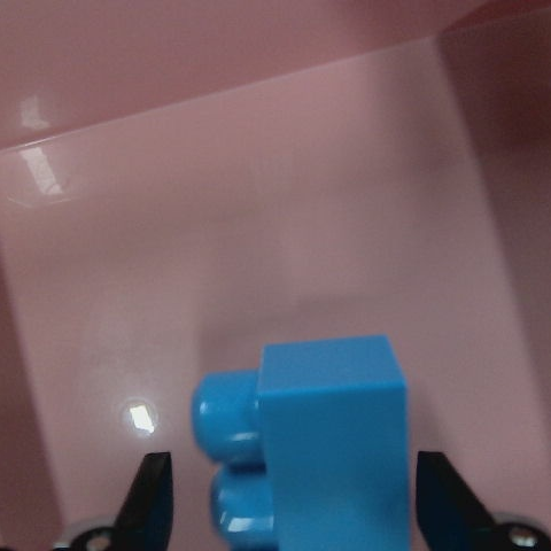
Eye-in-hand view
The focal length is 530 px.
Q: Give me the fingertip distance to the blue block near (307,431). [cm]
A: The separation between the fingertips and the blue block near (307,431) measures 2.4 cm.
